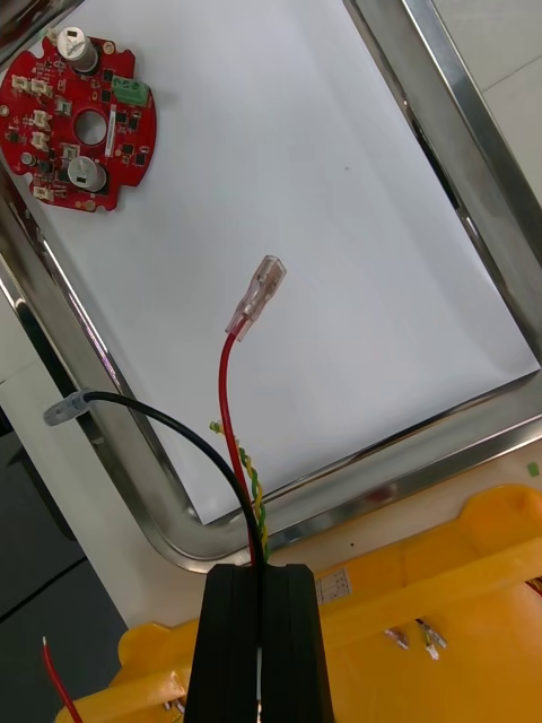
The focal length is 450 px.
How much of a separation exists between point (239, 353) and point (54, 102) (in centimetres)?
17.3

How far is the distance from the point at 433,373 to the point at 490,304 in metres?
0.046

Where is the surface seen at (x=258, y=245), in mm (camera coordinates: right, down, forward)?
(-2, -64, 248)

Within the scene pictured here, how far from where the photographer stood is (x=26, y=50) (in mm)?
242

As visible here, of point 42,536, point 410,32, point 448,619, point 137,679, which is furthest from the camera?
point 42,536

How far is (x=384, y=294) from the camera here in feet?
0.788

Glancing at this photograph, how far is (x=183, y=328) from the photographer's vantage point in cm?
26.4

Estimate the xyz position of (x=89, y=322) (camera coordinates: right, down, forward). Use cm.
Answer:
(-10.5, -2.4, 27.3)

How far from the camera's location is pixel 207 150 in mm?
245

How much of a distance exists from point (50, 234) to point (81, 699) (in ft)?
0.879

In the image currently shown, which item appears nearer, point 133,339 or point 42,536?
point 133,339

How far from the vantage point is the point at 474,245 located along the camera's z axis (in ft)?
0.750

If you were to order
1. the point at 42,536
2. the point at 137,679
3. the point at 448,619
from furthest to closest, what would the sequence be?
the point at 42,536
the point at 448,619
the point at 137,679

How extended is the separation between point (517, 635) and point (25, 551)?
0.565 m

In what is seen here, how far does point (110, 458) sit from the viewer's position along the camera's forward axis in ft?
0.834

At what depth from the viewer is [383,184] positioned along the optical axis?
0.762 feet

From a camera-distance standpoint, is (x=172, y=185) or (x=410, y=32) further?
(x=172, y=185)

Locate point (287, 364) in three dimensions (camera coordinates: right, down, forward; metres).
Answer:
(0.015, 0.002, 0.256)

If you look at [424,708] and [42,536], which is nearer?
[424,708]

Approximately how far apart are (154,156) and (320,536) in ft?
0.803

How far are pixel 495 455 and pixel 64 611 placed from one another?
575mm

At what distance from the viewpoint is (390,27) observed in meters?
0.207

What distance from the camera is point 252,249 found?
24.9 centimetres
